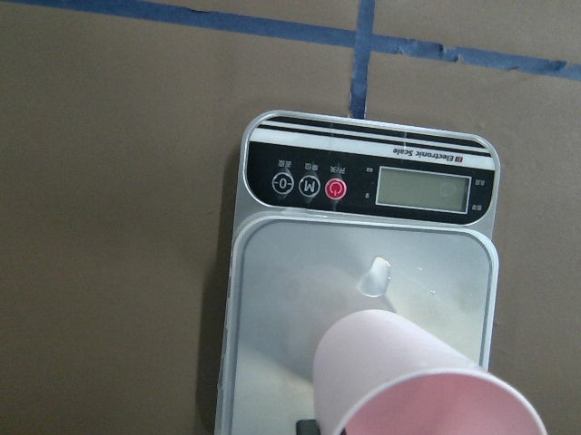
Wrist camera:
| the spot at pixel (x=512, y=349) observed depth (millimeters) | 275 |
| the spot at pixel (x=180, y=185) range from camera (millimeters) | 243 |
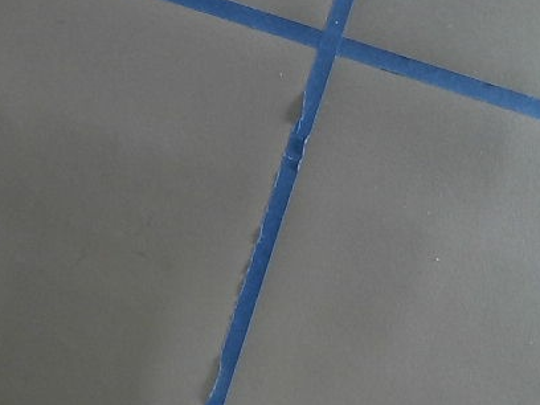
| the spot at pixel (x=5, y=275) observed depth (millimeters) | 325 |
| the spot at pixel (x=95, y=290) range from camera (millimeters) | 327 |
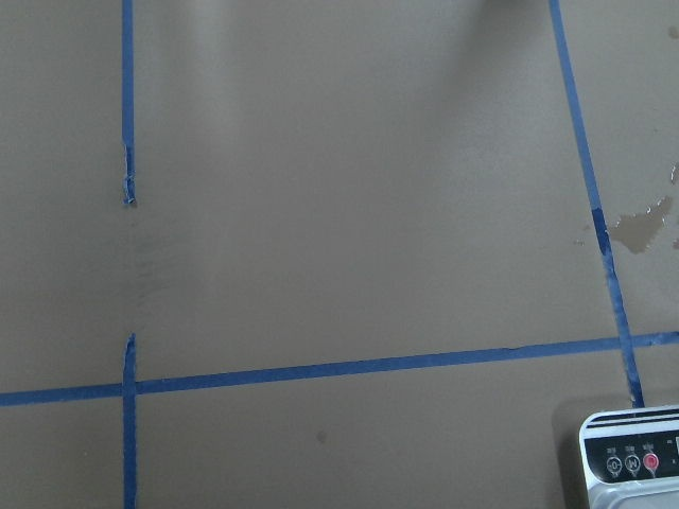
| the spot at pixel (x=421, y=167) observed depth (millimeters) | 431 |
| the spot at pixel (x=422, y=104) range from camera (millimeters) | 443 |
